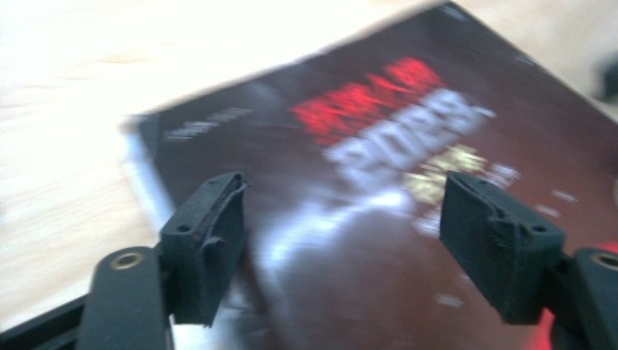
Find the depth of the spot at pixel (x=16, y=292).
4.6 in, roughly.
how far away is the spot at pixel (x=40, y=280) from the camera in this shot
That's 4.7 in.
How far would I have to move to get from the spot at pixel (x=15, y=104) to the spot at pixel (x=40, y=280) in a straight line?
Just about 3.7 in.
